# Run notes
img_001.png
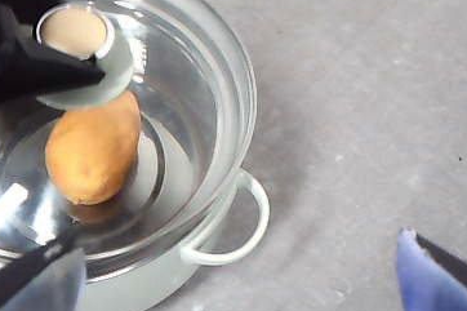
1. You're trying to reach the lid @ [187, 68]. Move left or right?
Left, I think.
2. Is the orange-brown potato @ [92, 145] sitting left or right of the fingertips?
Pretty sure it's left.
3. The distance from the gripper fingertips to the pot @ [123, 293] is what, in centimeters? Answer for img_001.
About 27 cm from the pot @ [123, 293].
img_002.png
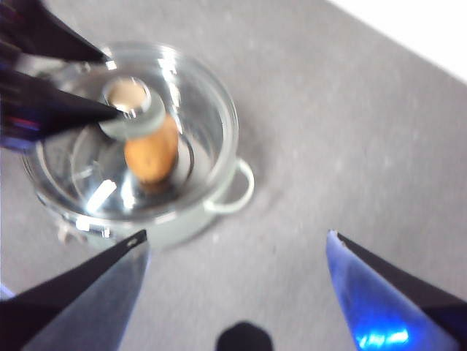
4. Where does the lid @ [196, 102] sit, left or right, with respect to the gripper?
Looks like left.
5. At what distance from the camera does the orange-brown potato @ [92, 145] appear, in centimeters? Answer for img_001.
41 cm, roughly.
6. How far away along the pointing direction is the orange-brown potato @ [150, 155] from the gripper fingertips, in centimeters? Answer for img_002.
27 cm in the pointing direction.
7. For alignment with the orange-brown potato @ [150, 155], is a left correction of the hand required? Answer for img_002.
yep
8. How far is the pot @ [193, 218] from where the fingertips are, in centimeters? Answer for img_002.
I'd put it at 26 cm.
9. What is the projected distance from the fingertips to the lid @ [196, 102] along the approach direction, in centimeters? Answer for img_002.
About 32 cm, forward only.
